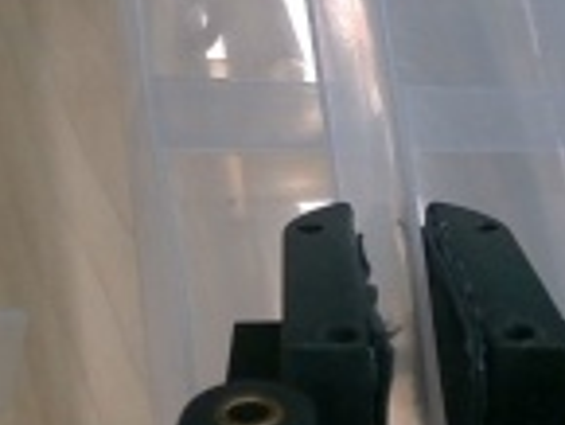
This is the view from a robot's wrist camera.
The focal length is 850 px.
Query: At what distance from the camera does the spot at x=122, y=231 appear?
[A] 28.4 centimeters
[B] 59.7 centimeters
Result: [A]
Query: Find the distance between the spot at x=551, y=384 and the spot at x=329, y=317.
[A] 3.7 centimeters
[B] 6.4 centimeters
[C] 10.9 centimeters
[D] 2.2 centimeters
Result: [D]
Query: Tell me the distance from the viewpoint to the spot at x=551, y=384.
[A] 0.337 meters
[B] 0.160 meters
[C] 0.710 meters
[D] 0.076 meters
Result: [D]
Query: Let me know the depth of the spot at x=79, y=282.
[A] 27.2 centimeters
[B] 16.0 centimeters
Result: [A]
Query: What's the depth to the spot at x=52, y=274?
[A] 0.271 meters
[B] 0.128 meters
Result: [A]
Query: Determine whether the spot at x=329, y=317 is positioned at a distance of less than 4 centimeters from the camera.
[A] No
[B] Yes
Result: [A]
